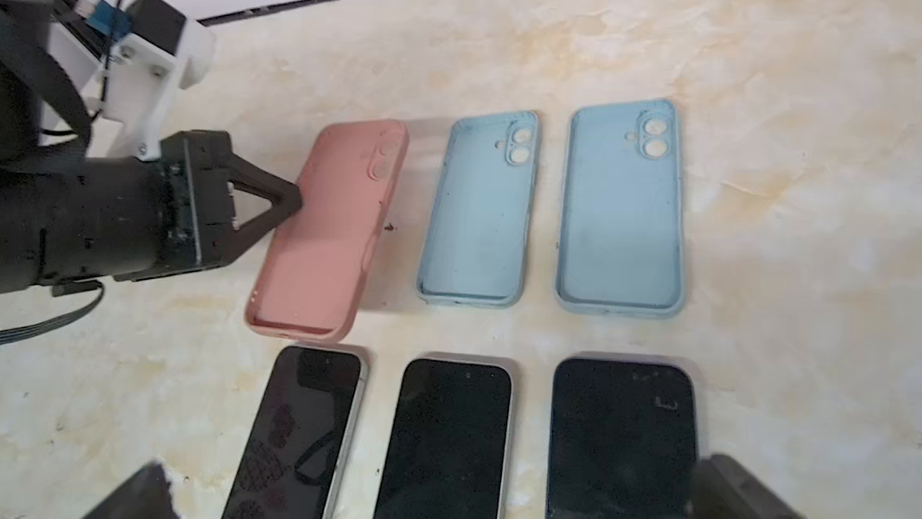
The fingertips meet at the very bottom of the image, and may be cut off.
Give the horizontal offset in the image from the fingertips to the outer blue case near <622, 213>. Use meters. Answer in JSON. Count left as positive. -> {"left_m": -0.127}
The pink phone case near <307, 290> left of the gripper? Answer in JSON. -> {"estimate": true}
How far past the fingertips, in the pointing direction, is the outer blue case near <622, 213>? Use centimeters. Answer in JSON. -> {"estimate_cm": 24.0}
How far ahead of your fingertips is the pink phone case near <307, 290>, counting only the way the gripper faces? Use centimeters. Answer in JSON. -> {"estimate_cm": 20.6}
